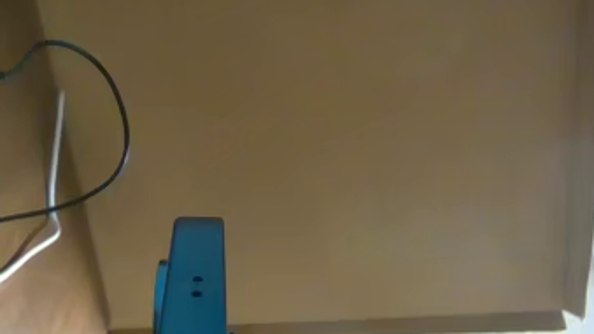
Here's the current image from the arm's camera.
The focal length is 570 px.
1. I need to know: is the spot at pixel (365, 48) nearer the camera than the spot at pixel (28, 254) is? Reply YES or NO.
NO
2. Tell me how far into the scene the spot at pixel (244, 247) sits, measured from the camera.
95 centimeters
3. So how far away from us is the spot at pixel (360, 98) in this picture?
87 centimeters
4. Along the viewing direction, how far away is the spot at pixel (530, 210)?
95 centimeters
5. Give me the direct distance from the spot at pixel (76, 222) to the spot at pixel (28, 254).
20 centimeters
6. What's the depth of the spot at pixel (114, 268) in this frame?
96 centimeters
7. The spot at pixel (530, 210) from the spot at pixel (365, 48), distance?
37 centimeters
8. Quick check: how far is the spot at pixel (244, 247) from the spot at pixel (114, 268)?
23 centimeters
